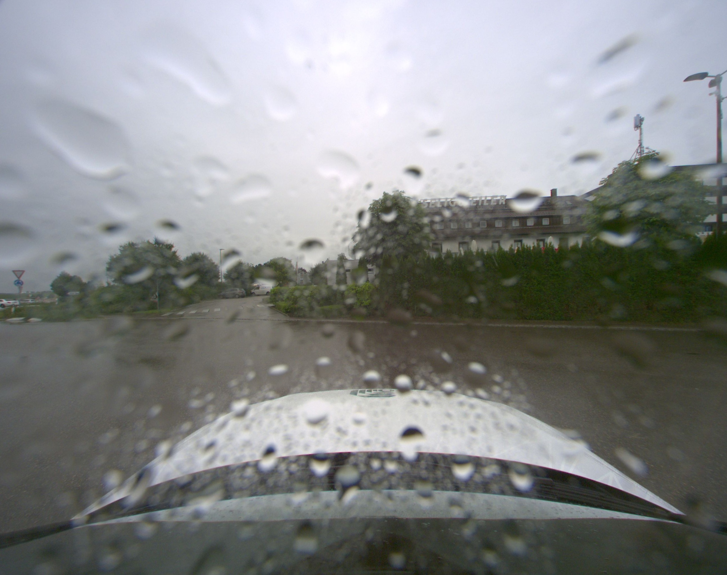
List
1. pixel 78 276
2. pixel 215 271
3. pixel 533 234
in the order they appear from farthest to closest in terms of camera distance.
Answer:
pixel 78 276, pixel 215 271, pixel 533 234

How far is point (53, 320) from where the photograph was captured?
19177 millimetres

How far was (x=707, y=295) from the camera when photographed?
28.3 ft

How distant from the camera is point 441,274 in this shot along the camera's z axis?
12.0m

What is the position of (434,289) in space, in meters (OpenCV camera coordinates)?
(2.93, 0.15, 12.15)

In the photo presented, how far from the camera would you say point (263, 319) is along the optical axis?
14.5 metres

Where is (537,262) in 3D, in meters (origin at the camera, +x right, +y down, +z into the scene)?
(6.60, -0.91, 10.63)

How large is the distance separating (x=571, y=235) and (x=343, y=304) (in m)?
30.8

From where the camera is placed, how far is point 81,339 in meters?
9.64

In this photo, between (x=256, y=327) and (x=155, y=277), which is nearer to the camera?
(x=256, y=327)

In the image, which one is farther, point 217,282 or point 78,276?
point 78,276

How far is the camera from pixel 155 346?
795 cm

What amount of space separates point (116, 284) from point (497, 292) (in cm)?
3835

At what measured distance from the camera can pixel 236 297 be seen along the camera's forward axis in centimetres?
4154

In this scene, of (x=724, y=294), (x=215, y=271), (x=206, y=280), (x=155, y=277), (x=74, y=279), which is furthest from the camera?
(x=74, y=279)

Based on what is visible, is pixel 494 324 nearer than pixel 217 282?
Yes

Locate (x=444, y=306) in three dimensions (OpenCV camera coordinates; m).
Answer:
(3.33, 0.88, 11.98)

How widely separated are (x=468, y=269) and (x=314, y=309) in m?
8.81

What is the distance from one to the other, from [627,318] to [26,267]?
133 feet

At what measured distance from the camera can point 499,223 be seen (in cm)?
3323

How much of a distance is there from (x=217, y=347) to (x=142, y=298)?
2469cm

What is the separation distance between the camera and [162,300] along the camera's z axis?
25.0 metres

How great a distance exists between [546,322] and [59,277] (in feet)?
282
